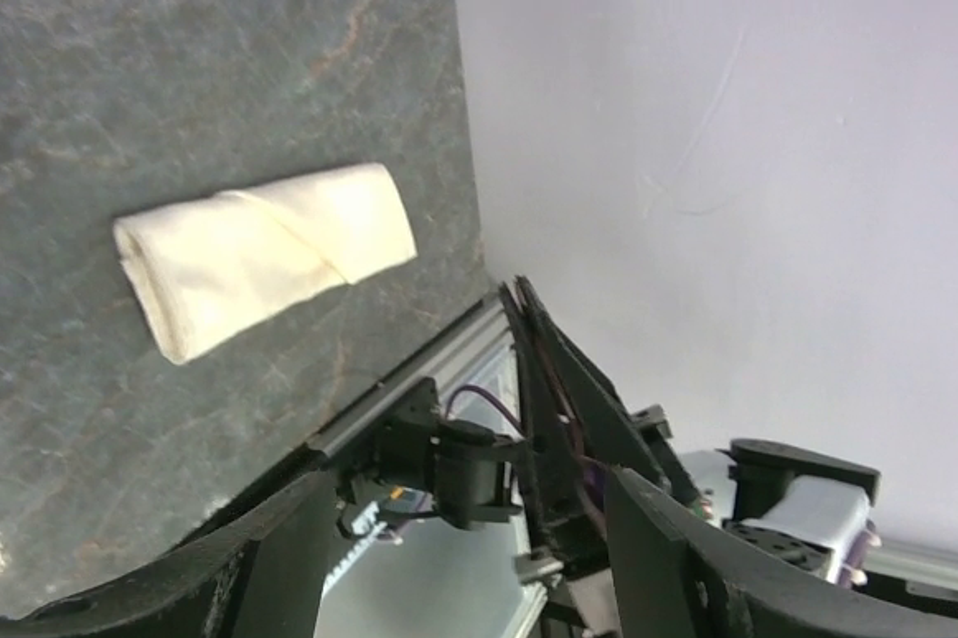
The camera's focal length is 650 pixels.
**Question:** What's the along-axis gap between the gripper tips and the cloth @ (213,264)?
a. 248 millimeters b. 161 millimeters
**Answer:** a

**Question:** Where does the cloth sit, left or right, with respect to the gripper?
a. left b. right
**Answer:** a

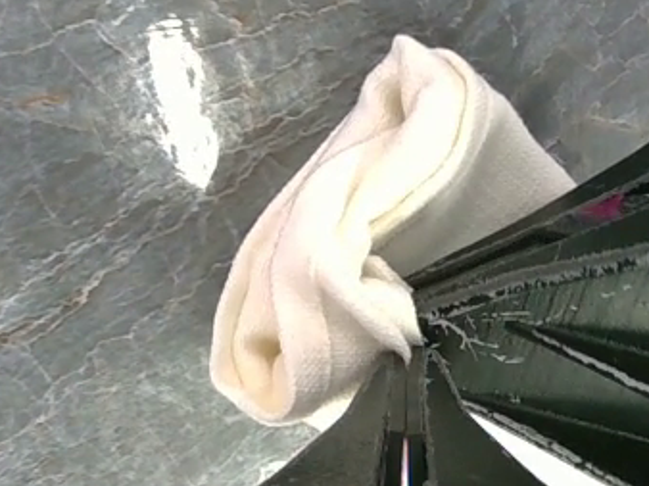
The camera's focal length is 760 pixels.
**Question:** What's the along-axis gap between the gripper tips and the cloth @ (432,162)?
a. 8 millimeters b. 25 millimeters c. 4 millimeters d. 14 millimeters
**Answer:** b

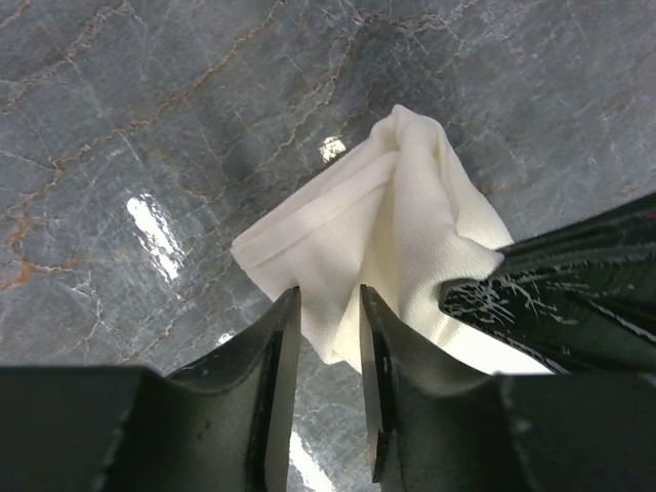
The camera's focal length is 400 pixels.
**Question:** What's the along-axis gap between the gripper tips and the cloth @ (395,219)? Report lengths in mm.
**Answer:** 6 millimeters

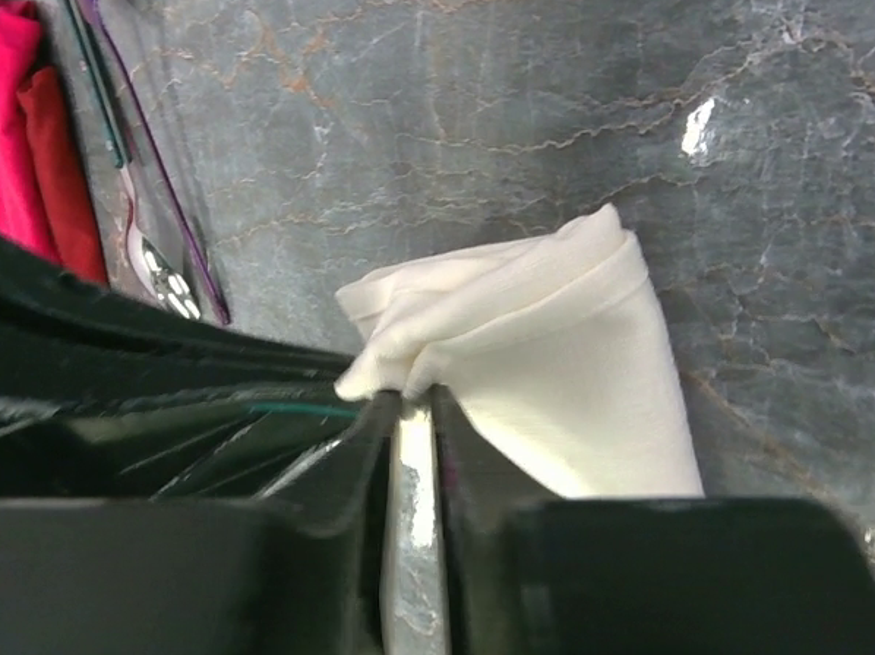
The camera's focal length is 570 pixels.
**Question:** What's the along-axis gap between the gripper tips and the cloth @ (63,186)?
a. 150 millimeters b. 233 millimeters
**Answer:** b

